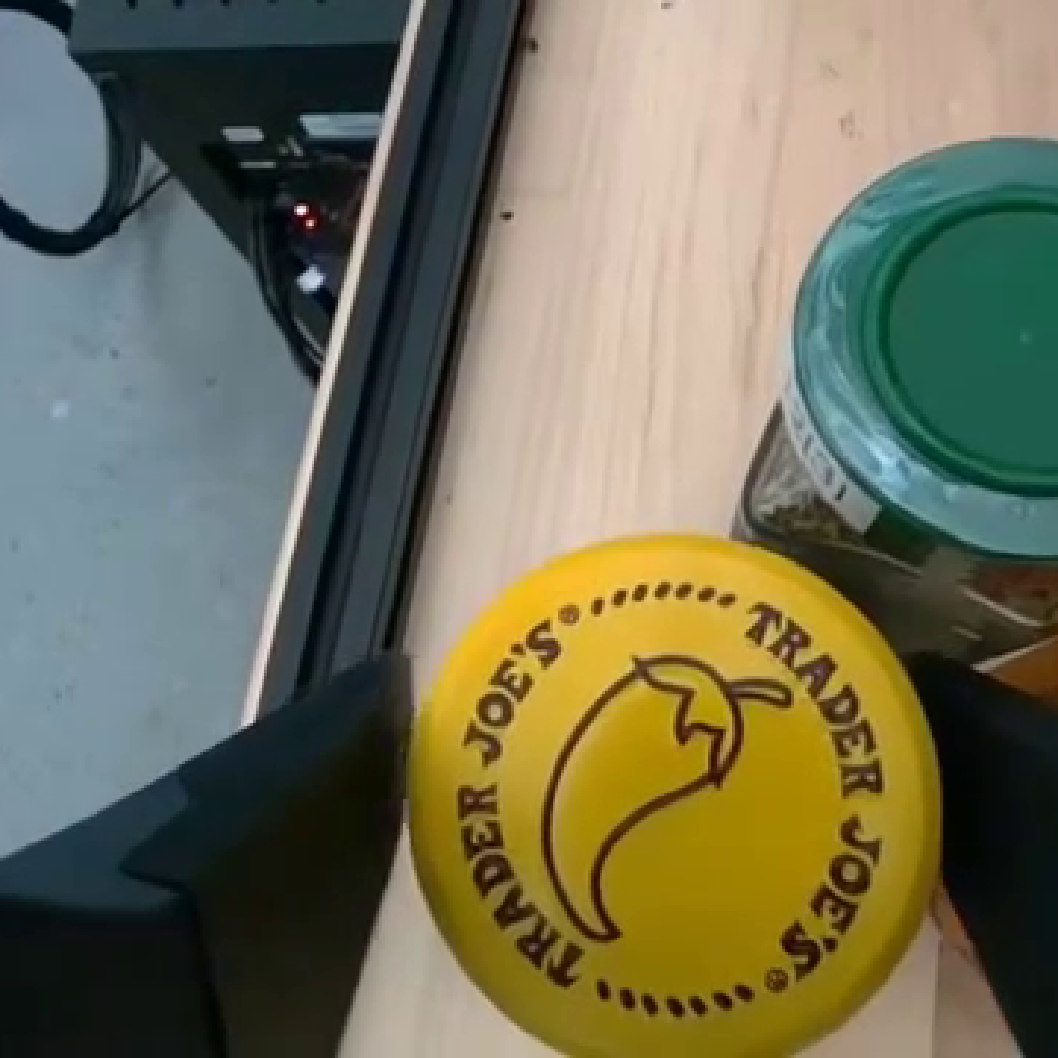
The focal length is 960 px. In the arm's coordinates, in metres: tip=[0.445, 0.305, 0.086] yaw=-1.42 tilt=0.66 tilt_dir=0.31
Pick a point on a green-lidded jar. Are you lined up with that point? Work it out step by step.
Green-lidded jar: at (1015, 424)
Where the gripper would land, going straight down: (663, 705)
Gap right in the picture ≈ 0.035 m
Gap up in the picture ≈ 0.023 m
Picture right, in the arm's axes = (cos(yaw), sin(yaw)) = (cos(-1.42), sin(-1.42)) = (0.150, -0.989)
Picture up, in the arm's axes = (-sin(yaw), cos(yaw)) = (0.989, 0.150)
Move = gap right × picture right + gap up × picture up = 0.035 × (0.150, -0.989) + 0.023 × (0.989, 0.150) = (0.028, -0.031) m
Goal = tip + move = (0.445, 0.305) + (0.028, -0.031) = (0.473, 0.274) m
Length of the move = √(0.028² + (-0.031)²) = 0.042 m
Lined up (within 0.02 m)? 0.042 ≥ 0.02, so no
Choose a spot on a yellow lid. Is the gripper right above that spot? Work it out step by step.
Yellow lid: at (674, 774)
Where the gripper would land, going straight down: (663, 705)
Gap right in the picture ≈ 0.002 m
Gap up in the picture ≈ -0.009 m
Picture right, in the arm's axes = (cos(yaw), sin(yaw)) = (cos(-1.42), sin(-1.42)) = (0.150, -0.989)
Picture up, in the arm's axes = (-sin(yaw), cos(yaw)) = (0.989, 0.150)
Move = gap right × picture right + gap up × picture up = 0.002 × (0.150, -0.989) + (-0.009) × (0.989, 0.150) = (-0.009, -0.003) m
Goal = tip + move = (0.445, 0.305) + (-0.009, -0.003) = (0.436, 0.302) m
Length of the move = √((-0.009)² + (-0.003)²) = 0.009 m
Lined up (within 0.02 m)? 0.009 < 0.02, so yes
